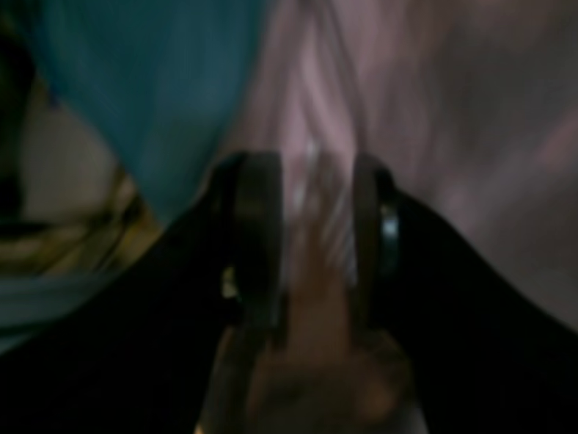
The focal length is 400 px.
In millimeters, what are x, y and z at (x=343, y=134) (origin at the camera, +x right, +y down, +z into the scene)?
(21, -31, 148)

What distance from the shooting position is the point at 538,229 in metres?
0.11

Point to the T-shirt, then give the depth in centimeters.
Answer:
(504, 122), 11.4 centimeters

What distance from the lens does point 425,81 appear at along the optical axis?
0.420ft

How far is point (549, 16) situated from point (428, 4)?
0.121 ft

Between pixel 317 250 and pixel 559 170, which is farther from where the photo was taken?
pixel 317 250

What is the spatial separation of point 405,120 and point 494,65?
0.102ft

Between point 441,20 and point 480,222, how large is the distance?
2.58 inches

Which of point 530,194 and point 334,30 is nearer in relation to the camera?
point 530,194

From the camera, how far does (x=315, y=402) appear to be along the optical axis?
6.29 inches

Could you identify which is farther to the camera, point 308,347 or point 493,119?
point 308,347

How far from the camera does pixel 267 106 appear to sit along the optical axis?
17.2 cm

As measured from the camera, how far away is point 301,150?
0.529ft

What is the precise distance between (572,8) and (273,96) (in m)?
0.11

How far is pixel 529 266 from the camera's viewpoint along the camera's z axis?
0.11m

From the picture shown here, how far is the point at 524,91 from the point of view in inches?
4.32

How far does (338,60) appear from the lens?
0.15 meters

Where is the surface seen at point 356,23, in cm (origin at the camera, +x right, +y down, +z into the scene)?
(2.5, -7.1, 14.4)
